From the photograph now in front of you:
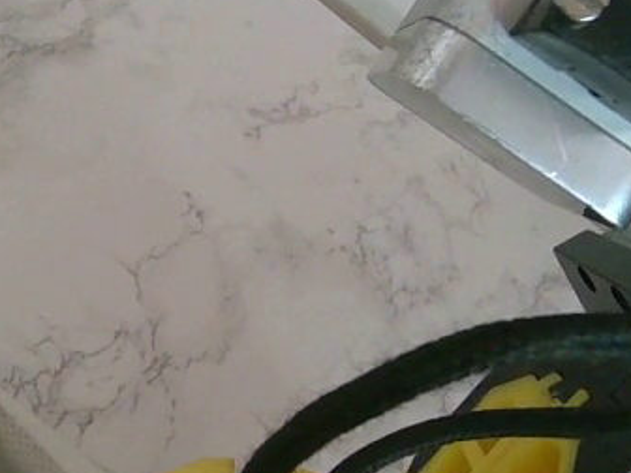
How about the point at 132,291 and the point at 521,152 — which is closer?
the point at 521,152

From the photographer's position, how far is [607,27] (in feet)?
0.298

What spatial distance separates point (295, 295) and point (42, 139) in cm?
11.2

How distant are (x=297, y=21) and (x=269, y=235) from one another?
0.699 feet

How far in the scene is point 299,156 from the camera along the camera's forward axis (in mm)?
359

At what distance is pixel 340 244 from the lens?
32.7 cm

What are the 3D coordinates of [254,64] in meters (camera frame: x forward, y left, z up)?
(0.397, 0.033, 0.091)

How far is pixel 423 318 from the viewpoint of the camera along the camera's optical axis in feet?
1.073

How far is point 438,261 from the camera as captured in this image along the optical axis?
367 millimetres

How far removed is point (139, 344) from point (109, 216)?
5.4 cm

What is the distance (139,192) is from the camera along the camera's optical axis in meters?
0.274

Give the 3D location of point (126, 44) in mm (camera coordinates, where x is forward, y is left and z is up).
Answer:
(339, 88, 89)

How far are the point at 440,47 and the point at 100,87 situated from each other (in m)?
0.235

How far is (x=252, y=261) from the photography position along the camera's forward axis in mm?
286

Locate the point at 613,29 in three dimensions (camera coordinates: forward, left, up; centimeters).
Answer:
(9.1, -3.4, 2.4)

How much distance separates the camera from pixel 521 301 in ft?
1.271

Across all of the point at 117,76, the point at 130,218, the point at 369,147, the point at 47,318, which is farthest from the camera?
the point at 369,147

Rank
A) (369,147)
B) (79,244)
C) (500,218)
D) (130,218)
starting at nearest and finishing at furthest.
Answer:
(79,244)
(130,218)
(369,147)
(500,218)

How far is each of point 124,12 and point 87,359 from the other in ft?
0.685

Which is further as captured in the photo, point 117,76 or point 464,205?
point 464,205

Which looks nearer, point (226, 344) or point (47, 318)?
point (47, 318)

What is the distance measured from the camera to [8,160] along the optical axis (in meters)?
0.245
